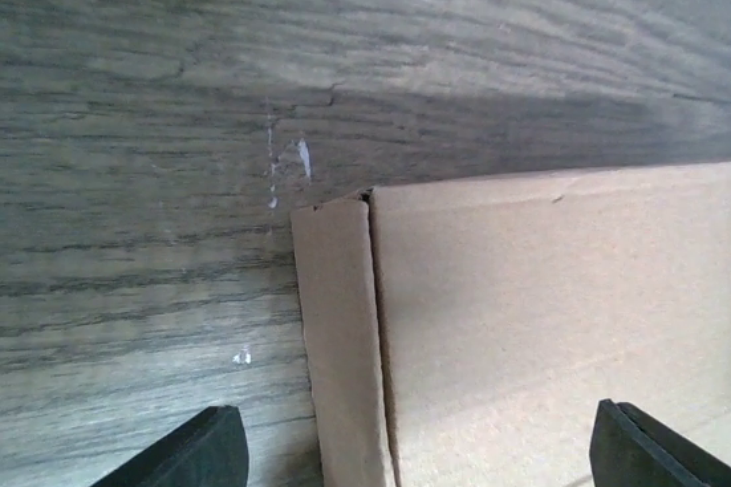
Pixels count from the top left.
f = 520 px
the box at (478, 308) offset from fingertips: Right: 1.5 cm, then up: 0.1 cm, then forward: 4.2 cm
